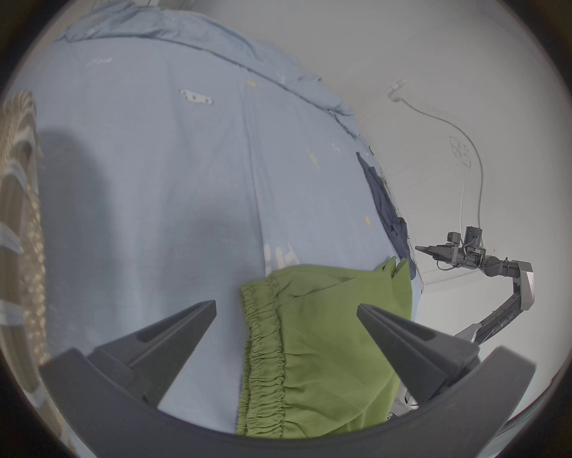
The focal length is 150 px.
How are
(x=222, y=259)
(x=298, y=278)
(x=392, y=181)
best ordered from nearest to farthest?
(x=222, y=259) → (x=298, y=278) → (x=392, y=181)

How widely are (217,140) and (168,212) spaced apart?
10.6 cm

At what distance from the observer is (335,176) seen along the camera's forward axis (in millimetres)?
334

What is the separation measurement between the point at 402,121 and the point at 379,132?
0.191 meters

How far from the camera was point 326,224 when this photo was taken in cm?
23.7

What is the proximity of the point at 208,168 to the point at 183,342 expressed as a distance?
0.474 ft

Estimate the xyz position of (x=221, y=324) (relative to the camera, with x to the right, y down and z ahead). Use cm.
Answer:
(-5.0, 7.2, 10.0)

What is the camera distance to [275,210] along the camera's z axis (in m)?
0.177

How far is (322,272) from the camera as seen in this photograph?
17.7 centimetres

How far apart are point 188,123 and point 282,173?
0.137 m

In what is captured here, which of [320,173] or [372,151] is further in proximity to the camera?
[372,151]

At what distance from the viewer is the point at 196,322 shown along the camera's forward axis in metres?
0.067

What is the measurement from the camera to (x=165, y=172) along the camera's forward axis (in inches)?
4.26

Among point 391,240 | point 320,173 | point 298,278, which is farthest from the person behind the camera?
point 391,240

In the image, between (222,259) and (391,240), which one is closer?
(222,259)

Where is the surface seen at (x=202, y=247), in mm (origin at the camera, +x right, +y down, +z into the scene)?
(-67, 15, 111)

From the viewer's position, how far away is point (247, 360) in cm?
9.6

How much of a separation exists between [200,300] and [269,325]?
5.6 centimetres

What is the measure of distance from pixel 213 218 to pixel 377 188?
65.2cm

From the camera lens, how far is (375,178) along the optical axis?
2.087 feet

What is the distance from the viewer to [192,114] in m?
0.142

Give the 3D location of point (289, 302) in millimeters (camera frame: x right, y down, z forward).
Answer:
(1, 67, 132)
